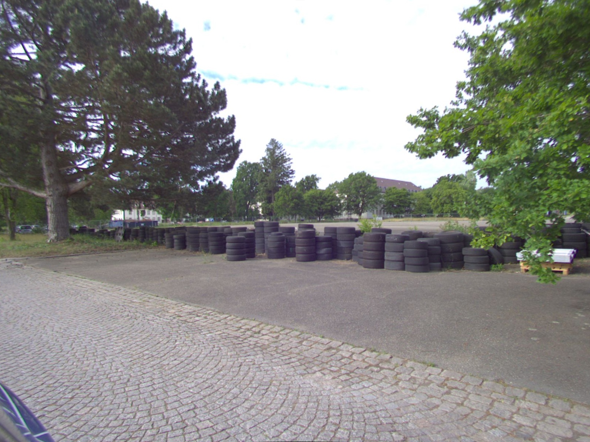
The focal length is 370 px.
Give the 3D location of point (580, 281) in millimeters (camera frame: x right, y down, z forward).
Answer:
(6034, 1245, 7654)

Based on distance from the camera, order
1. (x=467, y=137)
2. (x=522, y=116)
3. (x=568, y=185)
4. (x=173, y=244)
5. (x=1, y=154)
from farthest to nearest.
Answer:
1. (x=173, y=244)
2. (x=1, y=154)
3. (x=467, y=137)
4. (x=522, y=116)
5. (x=568, y=185)

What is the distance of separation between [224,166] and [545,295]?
58.6 feet

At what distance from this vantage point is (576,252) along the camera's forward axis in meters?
9.20

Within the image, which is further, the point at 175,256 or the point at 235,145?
the point at 235,145

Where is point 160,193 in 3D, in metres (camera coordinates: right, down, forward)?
(-9.36, -1.87, 25.87)

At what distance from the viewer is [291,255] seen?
44.3ft

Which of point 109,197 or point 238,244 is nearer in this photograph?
point 238,244

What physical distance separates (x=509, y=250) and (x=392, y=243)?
3.61 meters

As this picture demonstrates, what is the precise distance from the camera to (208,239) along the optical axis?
17.2 meters

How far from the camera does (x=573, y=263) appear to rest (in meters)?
8.77

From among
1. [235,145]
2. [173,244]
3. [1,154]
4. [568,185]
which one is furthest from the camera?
[235,145]

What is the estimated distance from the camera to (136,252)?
18.9 meters

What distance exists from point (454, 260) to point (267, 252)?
7064 mm

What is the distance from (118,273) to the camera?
35.3 feet

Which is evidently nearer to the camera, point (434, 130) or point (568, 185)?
point (568, 185)

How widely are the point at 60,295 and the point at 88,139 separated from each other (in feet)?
69.0

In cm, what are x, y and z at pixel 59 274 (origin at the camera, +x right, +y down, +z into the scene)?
(-721, 159, 1141)

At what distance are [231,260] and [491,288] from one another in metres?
8.15

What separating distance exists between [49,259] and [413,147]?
16033 mm

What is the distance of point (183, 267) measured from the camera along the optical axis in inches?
451

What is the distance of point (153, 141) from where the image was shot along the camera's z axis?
16.2 m

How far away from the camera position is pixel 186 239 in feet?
63.7
